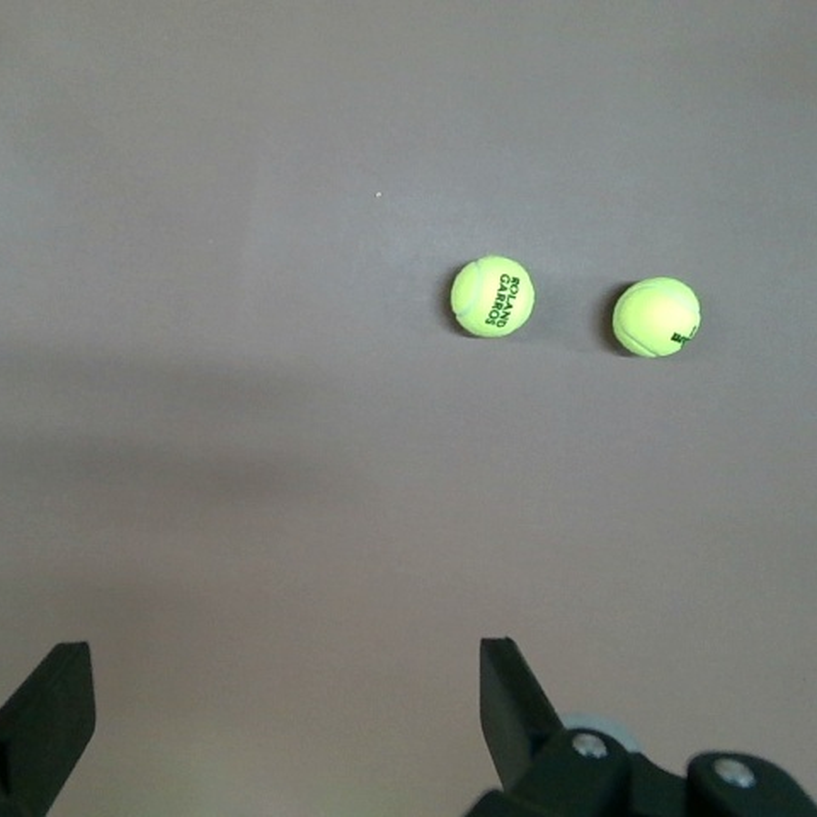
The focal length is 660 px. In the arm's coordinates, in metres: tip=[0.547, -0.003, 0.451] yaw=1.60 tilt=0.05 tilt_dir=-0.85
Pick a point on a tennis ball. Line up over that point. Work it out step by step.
Tennis ball: pixel (491, 290)
Going straight down, the gripper lands at: (333, 402)
Gap right in the image ≈ 0.132 m
Gap up in the image ≈ 0.099 m
Image right, in the arm's axes = (cos(yaw), sin(yaw)) = (cos(1.60), sin(1.60)) = (-0.029, 1.000)
Image up, in the arm's axes = (-sin(yaw), cos(yaw)) = (-1.000, -0.029)
Move = gap right × image right + gap up × image up = 0.132 × (-0.029, 1.000) + 0.099 × (-1.000, -0.029) = (-0.103, 0.129) m
New position = tip + move = (0.547, -0.003) + (-0.103, 0.129) = (0.444, 0.126) m
Length of the move = √((-0.103)² + 0.129²) = 0.165 m
Lined up to begin with (within 0.02 m)? 0.165 ≥ 0.02, so no
